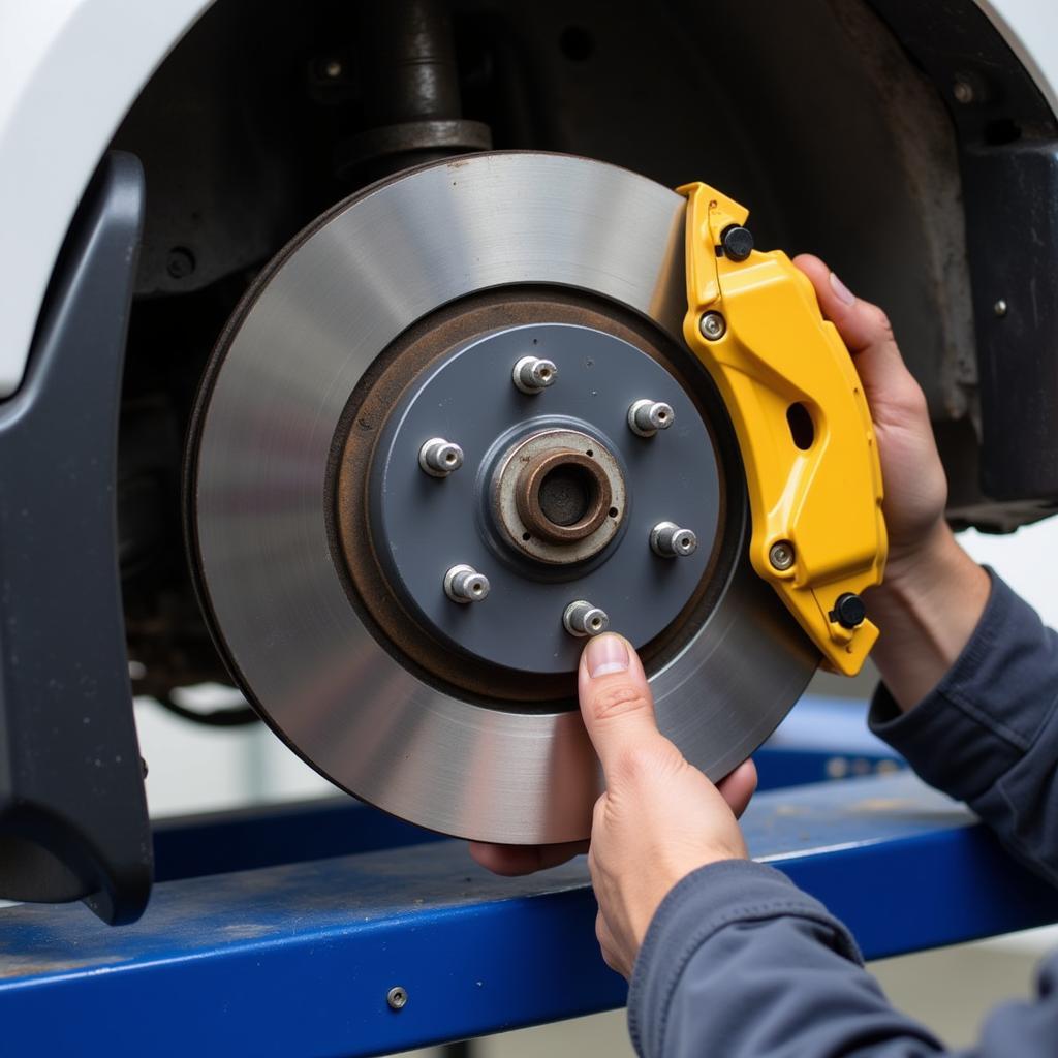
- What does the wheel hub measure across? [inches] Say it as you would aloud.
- Seven inches.
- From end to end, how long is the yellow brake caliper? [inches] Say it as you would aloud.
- Nine inches.
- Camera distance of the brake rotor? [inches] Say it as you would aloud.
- Thirty-eight inches.
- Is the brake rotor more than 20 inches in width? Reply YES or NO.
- NO.
